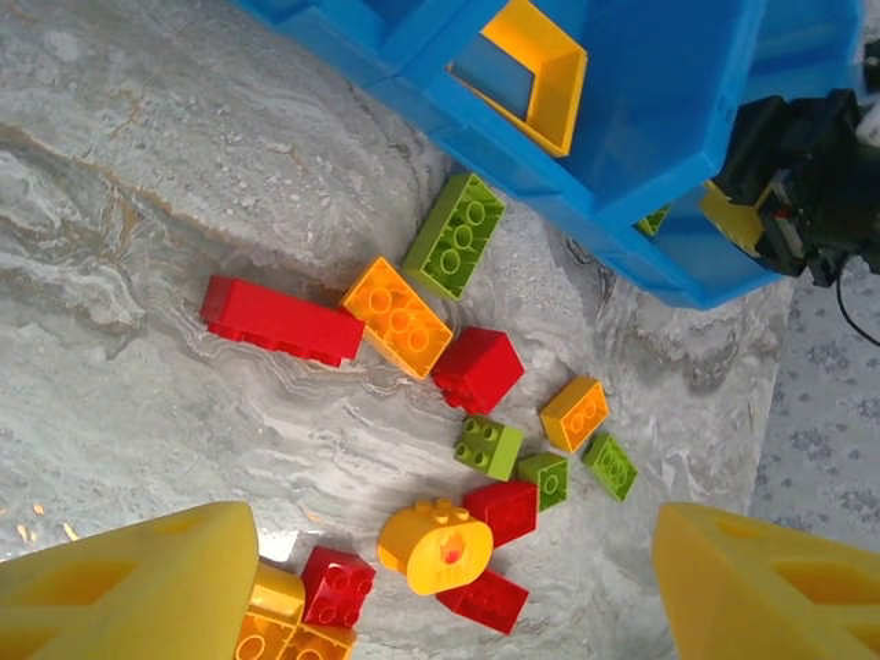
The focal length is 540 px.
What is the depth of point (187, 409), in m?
0.236
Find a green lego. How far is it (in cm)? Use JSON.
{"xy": [607, 459], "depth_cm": 43.1}
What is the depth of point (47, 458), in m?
0.206
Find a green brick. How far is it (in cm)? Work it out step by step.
Position in the image: (450, 244)
Edge pixels: (427, 288), (482, 183)
Apparent size = √((482 − 427)² + (288 − 183)²) = 119 px
Real size ≈ 6.7 cm
Depth = focal length × real size ÷ apparent size = 540 × 6.7 ÷ 119 = 30.4 cm
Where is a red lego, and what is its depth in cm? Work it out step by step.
Position in the image: (242, 310)
Edge pixels: (204, 299), (357, 348)
Apparent size = √((357 − 204)² + (348 − 299)²) = 161 px
Real size ≈ 6.8 cm
Depth = focal length × real size ÷ apparent size = 540 × 6.8 ÷ 161 = 22.8 cm
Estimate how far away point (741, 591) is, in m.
0.066
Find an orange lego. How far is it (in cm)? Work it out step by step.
Position in the image: (404, 330)
Edge pixels: (371, 344), (421, 299)
Apparent size = √((421 − 371)² + (344 − 299)²) = 67 px
Real size ≈ 3.5 cm
Depth = focal length × real size ÷ apparent size = 540 × 3.5 ÷ 67 = 28.2 cm
